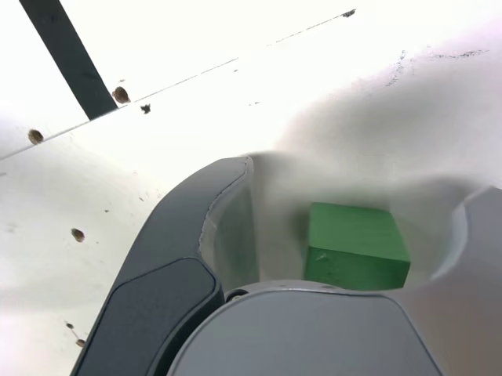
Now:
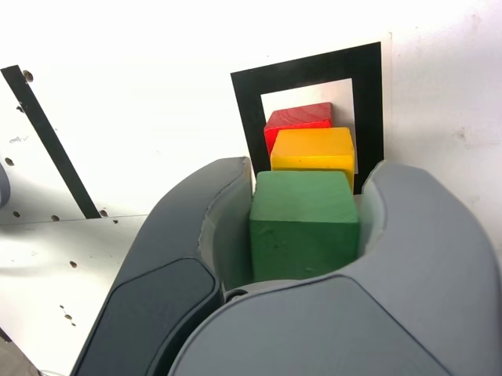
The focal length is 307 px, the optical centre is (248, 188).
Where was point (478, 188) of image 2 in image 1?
out of view
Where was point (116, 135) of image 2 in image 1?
out of view
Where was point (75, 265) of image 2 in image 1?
[82, 237]
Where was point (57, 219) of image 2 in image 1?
[39, 139]
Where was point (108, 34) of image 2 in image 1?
out of view
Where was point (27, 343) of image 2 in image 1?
out of view
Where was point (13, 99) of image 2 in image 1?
out of view
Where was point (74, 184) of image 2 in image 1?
[58, 36]
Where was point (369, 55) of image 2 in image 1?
out of view
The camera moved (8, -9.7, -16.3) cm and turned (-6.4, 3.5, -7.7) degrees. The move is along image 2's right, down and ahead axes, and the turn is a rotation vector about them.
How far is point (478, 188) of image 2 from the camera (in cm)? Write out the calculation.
Match in image 1: out of view, so can't triangulate
Depth by eye ≈ 21.5 cm
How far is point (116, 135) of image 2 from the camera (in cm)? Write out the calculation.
Match in image 1: out of view, so can't triangulate
Depth by eye ≈ 25.6 cm
